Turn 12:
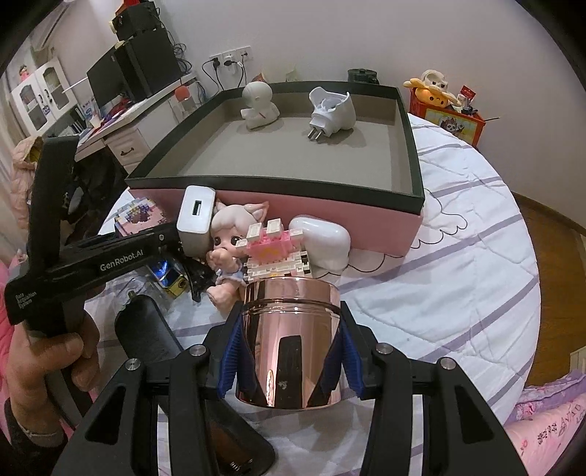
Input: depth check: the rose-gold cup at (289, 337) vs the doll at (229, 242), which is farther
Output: the doll
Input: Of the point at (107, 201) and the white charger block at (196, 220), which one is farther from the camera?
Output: the point at (107, 201)
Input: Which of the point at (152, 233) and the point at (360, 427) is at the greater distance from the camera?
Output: the point at (152, 233)
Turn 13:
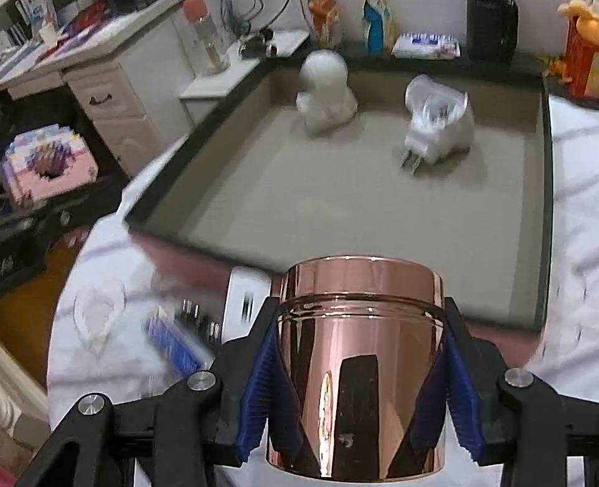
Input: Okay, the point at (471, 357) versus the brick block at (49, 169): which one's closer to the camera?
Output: the point at (471, 357)
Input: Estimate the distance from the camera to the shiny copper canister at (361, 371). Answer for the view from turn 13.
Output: 8.4 cm
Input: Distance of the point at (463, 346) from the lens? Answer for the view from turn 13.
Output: 8.7 cm
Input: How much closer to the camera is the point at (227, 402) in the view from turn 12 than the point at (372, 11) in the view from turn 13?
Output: 76.9 cm
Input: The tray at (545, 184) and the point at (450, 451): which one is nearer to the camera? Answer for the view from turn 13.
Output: the point at (450, 451)
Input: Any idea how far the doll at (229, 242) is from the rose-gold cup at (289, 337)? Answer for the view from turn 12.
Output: 8.7 cm
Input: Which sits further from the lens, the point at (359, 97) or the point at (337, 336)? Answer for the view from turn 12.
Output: the point at (359, 97)
